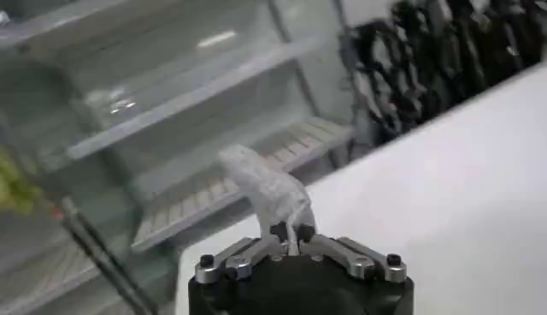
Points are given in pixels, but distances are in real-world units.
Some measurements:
Can you measure the spot at pixel (x=361, y=32) to the spot at pixel (x=469, y=278)? Round it. Reply in plain English.
The distance of the spot at pixel (x=361, y=32) from the spot at pixel (x=469, y=278) is about 104 centimeters.
What's the distance to the spot at pixel (x=183, y=155) from the camera position? Round it. Reply in plain English.
From where the picture was taken, the spot at pixel (x=183, y=155) is about 130 centimeters away.
From the camera, how far is the spot at pixel (x=466, y=20)? Round it. Reply in plain English.
The estimated depth of the spot at pixel (x=466, y=20) from the camera is 131 centimeters.
Estimate the real-world distance between the spot at pixel (x=418, y=185) and the spot at pixel (x=315, y=59). Round it. Reply in plain English.
A string stretched from the spot at pixel (x=418, y=185) to the spot at pixel (x=315, y=59) would measure 95 centimeters.
Range to the spot at pixel (x=361, y=32)? Round it. Reply in plain English.
The camera depth at the spot at pixel (x=361, y=32) is 115 centimeters.
how far away is the spot at pixel (x=315, y=59) from the camera in this shot
Round it. Reply in plain English.
Along the camera's viewing axis, the spot at pixel (x=315, y=59) is 134 centimeters out.
